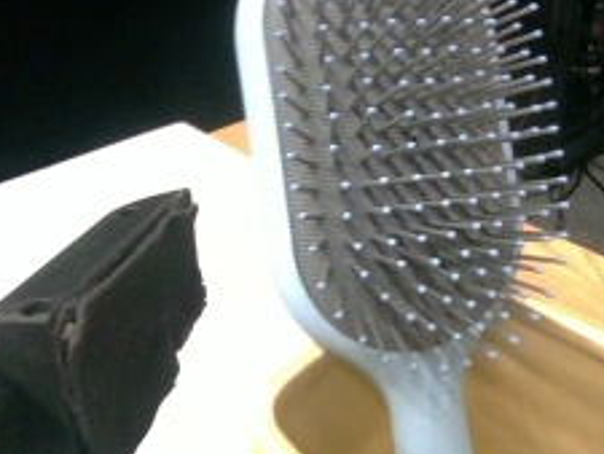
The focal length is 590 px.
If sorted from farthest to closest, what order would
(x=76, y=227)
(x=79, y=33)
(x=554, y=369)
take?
(x=79, y=33)
(x=76, y=227)
(x=554, y=369)

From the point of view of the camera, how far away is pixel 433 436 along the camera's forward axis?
0.14m

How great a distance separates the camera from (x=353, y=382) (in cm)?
16.0

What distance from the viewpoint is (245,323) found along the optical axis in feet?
1.07

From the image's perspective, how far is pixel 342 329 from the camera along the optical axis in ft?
0.45

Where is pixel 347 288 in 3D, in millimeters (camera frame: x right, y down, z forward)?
(11, 14, 135)

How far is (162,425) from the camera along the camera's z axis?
0.28 m

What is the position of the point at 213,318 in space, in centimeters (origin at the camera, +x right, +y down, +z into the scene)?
(-4.7, 4.9, 33.3)

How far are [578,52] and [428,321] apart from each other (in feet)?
5.65

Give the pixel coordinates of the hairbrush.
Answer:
(406,162)

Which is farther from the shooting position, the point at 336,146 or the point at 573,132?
the point at 573,132

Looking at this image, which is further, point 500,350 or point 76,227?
point 76,227

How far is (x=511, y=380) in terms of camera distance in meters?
0.17

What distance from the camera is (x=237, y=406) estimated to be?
0.28m

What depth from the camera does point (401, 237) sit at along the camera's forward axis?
0.14 meters

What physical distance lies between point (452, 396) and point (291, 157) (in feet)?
0.23

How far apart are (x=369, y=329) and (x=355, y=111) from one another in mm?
51

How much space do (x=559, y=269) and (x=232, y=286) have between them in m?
0.20
